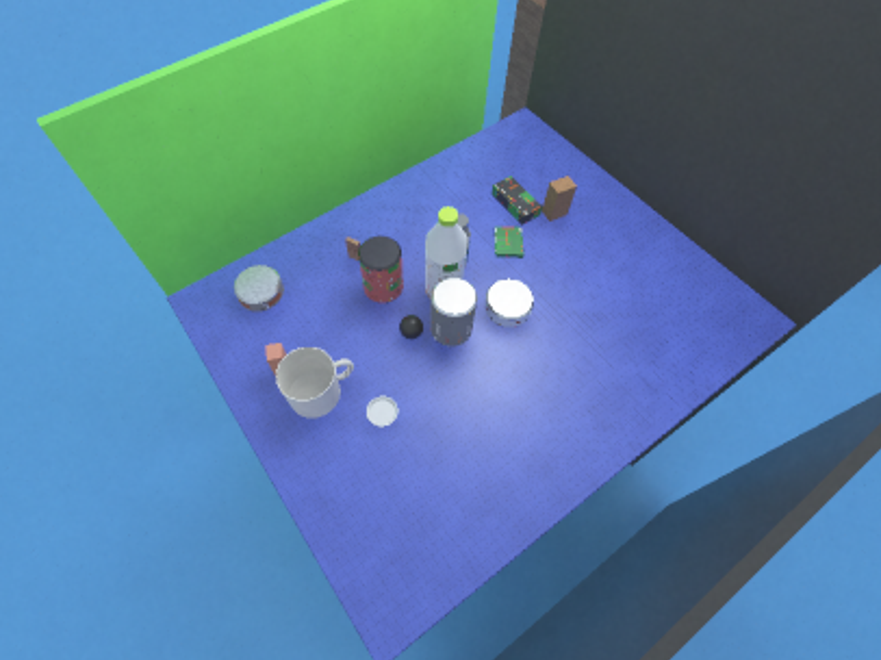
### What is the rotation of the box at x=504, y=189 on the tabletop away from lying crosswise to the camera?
about 55 degrees

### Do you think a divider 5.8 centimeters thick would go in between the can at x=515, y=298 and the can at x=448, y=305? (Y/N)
N

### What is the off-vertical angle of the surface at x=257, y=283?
about 90 degrees

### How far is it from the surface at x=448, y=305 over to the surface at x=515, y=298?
about 15.6 centimeters

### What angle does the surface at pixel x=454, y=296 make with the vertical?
about 90 degrees

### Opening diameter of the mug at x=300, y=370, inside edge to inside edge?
about 8.9 centimeters

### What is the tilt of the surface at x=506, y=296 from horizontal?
about 0 degrees

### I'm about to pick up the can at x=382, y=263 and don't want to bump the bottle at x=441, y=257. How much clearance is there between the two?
about 4.1 centimeters

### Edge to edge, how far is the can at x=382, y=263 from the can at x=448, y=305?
about 7.8 centimeters

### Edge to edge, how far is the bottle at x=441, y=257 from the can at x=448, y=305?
about 1.4 centimeters

